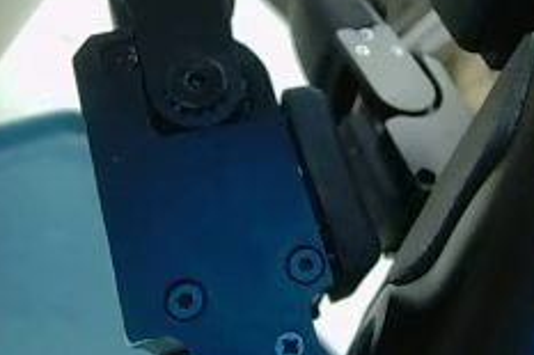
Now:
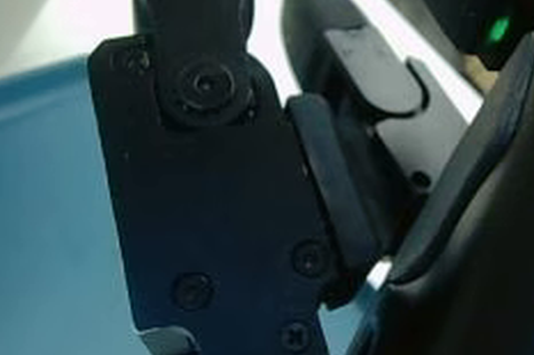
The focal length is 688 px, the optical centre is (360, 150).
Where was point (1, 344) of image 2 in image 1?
out of view
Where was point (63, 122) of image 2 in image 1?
[11, 179]
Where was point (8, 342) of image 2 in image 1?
out of view
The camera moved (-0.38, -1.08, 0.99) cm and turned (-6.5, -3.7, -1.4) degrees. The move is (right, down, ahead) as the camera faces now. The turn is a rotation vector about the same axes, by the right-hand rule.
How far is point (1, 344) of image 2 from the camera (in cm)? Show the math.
Match in image 1: out of view, so can't triangulate
Depth ≈ 19.7 cm
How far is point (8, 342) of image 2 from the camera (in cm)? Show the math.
Match in image 1: out of view, so can't triangulate
Depth ≈ 19.9 cm
